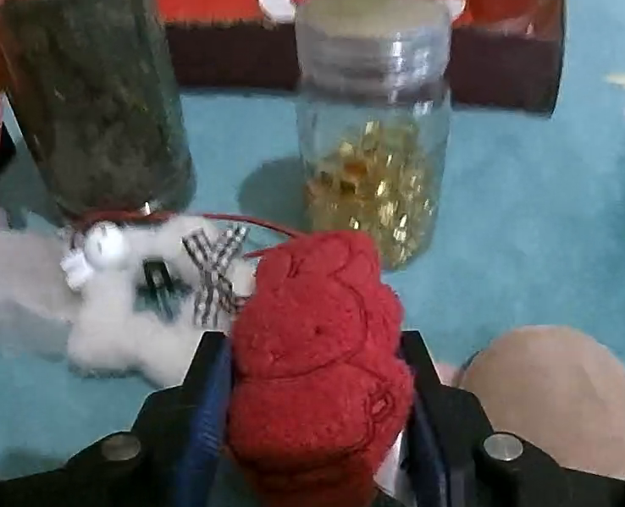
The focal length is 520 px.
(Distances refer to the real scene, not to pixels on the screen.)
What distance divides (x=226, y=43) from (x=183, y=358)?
143mm

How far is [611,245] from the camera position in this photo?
0.529ft

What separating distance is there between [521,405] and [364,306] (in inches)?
1.95

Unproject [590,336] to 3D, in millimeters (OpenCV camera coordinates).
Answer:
(82, 26, 139)

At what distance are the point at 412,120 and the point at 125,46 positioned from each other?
3.27 inches

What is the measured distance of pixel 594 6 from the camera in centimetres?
31.2

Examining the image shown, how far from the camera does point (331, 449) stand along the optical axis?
8.4 centimetres

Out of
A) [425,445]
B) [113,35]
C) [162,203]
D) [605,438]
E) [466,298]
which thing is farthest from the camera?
[162,203]

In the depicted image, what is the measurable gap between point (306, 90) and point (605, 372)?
10.8 centimetres

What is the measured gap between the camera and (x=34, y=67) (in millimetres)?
125

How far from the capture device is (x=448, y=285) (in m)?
0.157

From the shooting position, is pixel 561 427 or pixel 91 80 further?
pixel 91 80

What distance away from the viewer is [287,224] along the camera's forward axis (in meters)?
0.179

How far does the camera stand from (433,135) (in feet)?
0.444

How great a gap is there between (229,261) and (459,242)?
7.5cm

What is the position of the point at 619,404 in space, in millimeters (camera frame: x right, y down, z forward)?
(77, 39, 112)

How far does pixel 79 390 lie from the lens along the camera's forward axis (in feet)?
0.452

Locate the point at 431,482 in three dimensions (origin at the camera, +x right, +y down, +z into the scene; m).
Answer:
(0.018, 0.036, 0.075)

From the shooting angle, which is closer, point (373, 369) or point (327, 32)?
point (373, 369)

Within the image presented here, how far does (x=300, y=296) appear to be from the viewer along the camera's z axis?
0.108m

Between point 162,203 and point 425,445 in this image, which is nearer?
point 425,445

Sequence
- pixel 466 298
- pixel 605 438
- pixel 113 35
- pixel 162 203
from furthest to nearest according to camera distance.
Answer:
pixel 162 203, pixel 466 298, pixel 113 35, pixel 605 438
